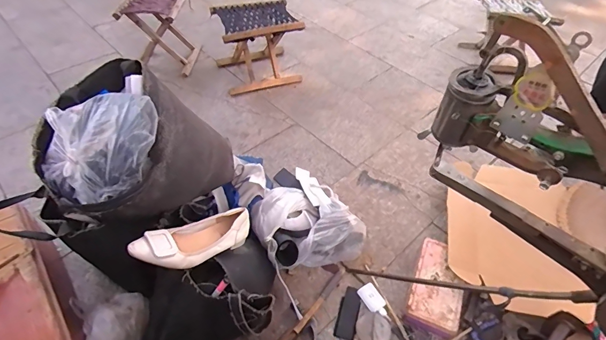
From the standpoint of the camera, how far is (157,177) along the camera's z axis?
658 millimetres

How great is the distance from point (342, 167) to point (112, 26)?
6.411 ft

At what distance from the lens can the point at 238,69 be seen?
1.622 meters

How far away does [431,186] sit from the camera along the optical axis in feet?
3.676

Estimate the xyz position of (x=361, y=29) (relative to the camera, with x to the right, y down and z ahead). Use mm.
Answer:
(285, -692, 1744)

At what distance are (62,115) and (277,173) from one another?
2.083 ft

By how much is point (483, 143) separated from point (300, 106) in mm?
972

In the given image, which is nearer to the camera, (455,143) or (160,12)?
(455,143)

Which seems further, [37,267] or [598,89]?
[598,89]

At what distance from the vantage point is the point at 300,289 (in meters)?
0.905

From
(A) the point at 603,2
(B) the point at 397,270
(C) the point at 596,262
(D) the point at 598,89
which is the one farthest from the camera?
(A) the point at 603,2

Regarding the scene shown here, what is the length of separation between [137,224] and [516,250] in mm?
992

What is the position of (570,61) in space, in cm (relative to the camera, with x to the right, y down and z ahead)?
(25.9, -10.5, 34.4)

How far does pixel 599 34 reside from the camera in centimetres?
159.8

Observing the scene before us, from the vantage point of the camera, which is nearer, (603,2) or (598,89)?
(598,89)

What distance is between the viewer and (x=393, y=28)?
1.738 metres

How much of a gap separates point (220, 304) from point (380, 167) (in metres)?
0.687

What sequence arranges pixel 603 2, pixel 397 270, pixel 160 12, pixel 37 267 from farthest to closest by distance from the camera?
pixel 603 2 → pixel 160 12 → pixel 397 270 → pixel 37 267

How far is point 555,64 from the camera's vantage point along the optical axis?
1.142 ft

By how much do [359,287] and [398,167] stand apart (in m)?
0.445

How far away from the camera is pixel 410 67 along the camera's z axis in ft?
5.191

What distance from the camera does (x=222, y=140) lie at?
85.3 centimetres

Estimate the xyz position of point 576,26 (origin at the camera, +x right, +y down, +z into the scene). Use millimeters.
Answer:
(1264, -661, 1640)
